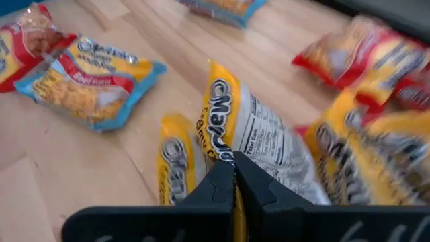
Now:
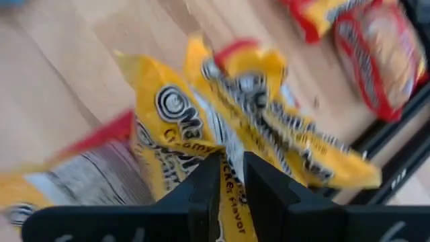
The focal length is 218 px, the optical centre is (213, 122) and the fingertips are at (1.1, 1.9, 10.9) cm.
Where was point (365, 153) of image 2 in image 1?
out of view
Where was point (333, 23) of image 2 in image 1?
[393, 90]
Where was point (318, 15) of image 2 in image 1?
[372, 89]
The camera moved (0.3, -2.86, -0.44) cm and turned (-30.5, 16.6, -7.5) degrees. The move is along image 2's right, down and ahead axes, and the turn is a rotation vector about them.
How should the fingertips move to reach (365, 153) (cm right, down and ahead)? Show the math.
Same point in image 1: out of view, so can't triangulate
Depth ~ 25.2 cm
Right of the camera = (x - centre x) * depth / focal length = (365 - 213) * 25.2 / 218 = 17.6 cm
Down from the camera = (y - centre y) * depth / focal length = (153 - 122) * 25.2 / 218 = 3.6 cm
From the fingertips = (right, down, depth) - fingertips = (17.6, 3.6, 25.2) - (1.1, 1.9, 10.9) = (16.5, 1.7, 14.3) cm
If I closed now, would that point be between the fingertips? no
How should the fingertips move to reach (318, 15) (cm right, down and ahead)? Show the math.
Same point in image 1: (372, 89)
Lens distortion: small
Without the rotation = (372, 89) rotated by (30.5, -16.6, 7.5) degrees = (322, -15)
Disparity in y = -15 - 15 = -30 px
Pixels from centre = -15 - 122 = -137 px
Depth = (focal length * move down - pixels from centre * move ahead) / disparity = (218 * (-2.86) - (-137) * (-0.44)) / (-30) = (-623.48 - 60.28) / (-30) = -683.76 / (-30) = 22.8 cm
Right of the camera ~ 11.1 cm
Down from the camera ~ -11.3 cm
From the fingertips = (right, down, depth) - fingertips = (11.1, -11.3, 22.8) - (1.1, 1.9, 10.9) = (10.0, -13.2, 11.9) cm
If I closed now, would that point be between the fingertips? no
